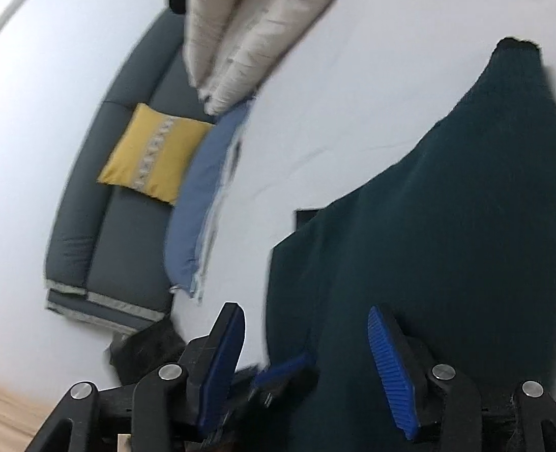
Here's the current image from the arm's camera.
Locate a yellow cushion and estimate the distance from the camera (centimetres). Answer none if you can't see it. [155, 154], 139 cm
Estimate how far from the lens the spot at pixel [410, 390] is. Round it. ~7 cm
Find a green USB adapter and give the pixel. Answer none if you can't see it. none
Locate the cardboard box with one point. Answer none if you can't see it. none
